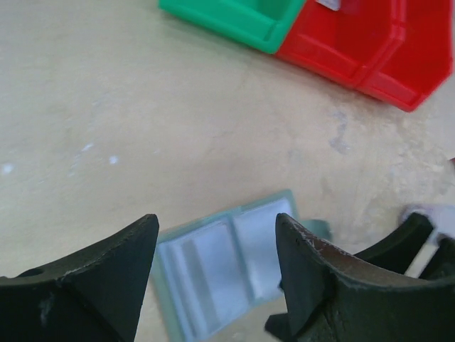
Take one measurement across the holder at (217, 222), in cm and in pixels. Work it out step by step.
True span ~ 10.2 cm
Edges: (213, 214), (246, 312)
Span in the image = sqrt((246 - 213)**2 + (312 - 214)**2) = 103 px
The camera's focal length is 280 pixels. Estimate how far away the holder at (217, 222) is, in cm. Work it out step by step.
Distance = focal length * true span / span in the image = 280 * 10.2 / 103 = 27.7 cm
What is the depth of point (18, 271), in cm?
19.6
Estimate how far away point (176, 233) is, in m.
0.251
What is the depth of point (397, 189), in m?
0.407
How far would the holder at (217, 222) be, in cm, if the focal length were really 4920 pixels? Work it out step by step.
Distance = focal length * true span / span in the image = 4920 * 10.2 / 103 = 487.2 cm
